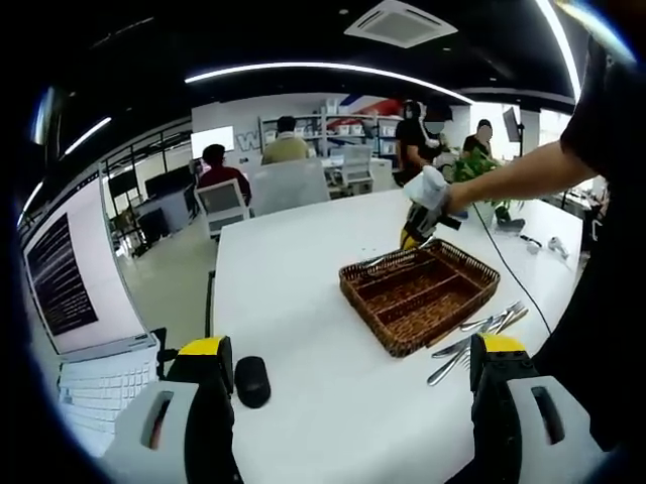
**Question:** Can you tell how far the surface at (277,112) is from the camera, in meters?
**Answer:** 4.457 meters

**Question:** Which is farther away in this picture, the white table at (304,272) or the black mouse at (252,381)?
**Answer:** the white table

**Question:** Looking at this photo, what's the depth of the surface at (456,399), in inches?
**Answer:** 9.4 inches

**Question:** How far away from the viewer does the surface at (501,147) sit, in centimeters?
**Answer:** 376.3 centimeters

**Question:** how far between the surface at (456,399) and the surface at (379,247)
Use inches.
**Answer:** 20.3 inches

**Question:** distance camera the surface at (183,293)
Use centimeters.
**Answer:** 176.4 centimeters

